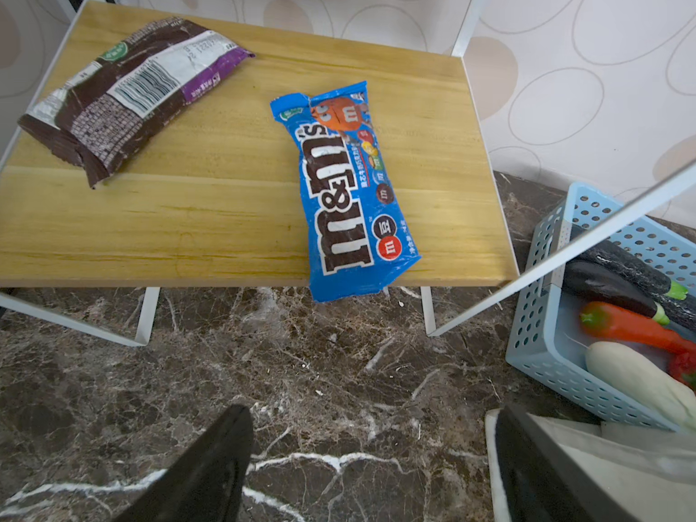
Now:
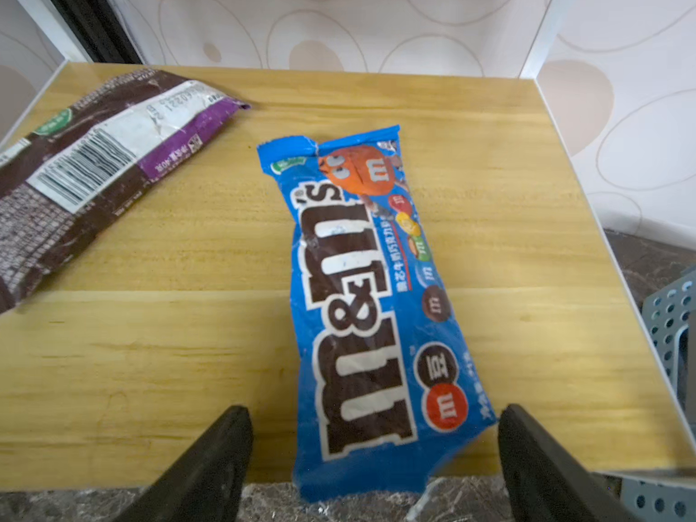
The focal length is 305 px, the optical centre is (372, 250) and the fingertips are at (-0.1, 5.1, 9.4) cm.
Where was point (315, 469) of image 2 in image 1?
[320, 279]
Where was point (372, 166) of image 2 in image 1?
[346, 111]
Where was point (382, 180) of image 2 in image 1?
[353, 120]
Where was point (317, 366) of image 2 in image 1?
[317, 227]
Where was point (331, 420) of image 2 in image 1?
[326, 254]
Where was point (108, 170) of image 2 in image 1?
[162, 90]
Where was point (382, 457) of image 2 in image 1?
[354, 273]
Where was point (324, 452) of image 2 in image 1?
[324, 271]
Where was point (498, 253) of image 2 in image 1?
[424, 170]
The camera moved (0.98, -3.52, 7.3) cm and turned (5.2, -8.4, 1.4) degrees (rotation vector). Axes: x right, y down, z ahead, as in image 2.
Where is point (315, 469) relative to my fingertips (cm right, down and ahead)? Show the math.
In image 1: (320, 279)
Lens distortion: small
Corrected for the turn = (320, 279) rotated by (-5.2, 8.4, -1.4) degrees = (366, 307)
Shift in y = 307 - 469 = -162 px
Pixels from centre = 307 - 250 = 57 px
Depth = (focal length × move down - pixels from centre × move ahead) / shift = (305 × (-3.52) - 57 × 7.3) / (-162) = (-1073.6 - 416.1) / (-162) = -1489.7 / (-162) = 9.2 cm
Right of the camera ≈ -1.7 cm
Down from the camera ≈ 6.2 cm
From the fingertips = (right, down, depth) - fingertips = (-1.7, 6.2, 9.2) - (-0.1, 5.1, 9.4) = (-1.6, 1.1, -0.2) cm
Between the fingers? yes
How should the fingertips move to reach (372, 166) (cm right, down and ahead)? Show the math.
In image 1: (346, 111)
Lens distortion: small, but non-square pixels can throw off triangulation
Estimated depth ≈ 13.0 cm
Right of the camera ≈ 0.0 cm
Down from the camera ≈ -3.4 cm
From the fingertips = (right, down, depth) - fingertips = (0.0, -3.4, 13.0) - (-0.1, 5.1, 9.4) = (0.1, -8.5, 3.6) cm
Between the fingers? no
